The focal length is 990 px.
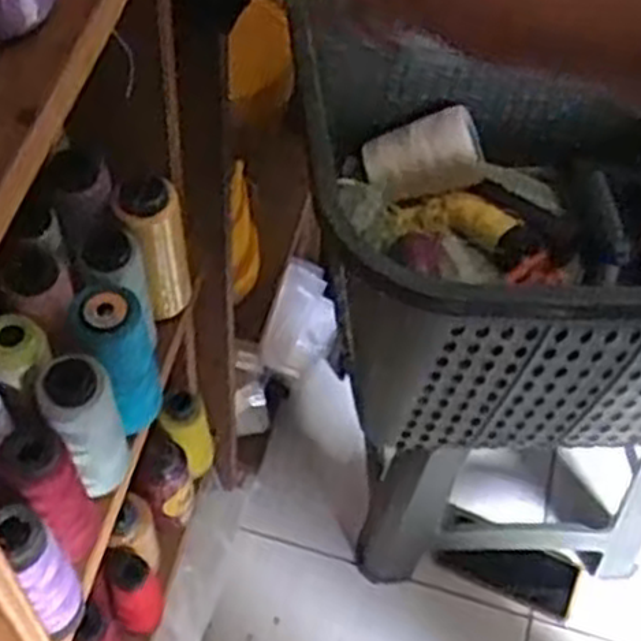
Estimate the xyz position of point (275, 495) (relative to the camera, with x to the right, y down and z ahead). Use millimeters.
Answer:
(-59, 221, 1252)

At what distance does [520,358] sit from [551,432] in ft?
0.44

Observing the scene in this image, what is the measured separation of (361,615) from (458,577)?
13.7cm

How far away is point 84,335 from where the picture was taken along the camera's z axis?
0.56 meters

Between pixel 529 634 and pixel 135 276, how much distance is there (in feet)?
2.87

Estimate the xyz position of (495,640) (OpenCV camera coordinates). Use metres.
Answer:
(0.214, 0.397, 1.265)

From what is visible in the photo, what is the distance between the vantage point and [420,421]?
0.79 m

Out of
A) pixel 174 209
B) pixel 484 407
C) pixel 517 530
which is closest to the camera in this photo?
pixel 174 209

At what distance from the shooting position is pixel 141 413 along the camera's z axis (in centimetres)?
62.4

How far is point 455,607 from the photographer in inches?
50.22

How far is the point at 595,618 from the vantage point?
1.28m

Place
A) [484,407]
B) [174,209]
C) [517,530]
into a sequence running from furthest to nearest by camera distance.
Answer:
[517,530]
[484,407]
[174,209]

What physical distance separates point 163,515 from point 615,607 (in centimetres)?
68.1

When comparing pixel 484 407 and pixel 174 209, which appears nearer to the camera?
pixel 174 209

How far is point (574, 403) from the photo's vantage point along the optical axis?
29.46 inches

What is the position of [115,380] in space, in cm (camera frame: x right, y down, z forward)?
(-12.2, 3.6, 57.8)

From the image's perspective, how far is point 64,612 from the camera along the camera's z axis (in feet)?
1.79

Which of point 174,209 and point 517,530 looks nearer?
point 174,209

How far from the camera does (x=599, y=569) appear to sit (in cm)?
128.6

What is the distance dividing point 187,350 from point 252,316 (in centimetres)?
41.2

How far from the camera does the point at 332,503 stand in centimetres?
128.5

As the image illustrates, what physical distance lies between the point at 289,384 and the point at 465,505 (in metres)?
0.28
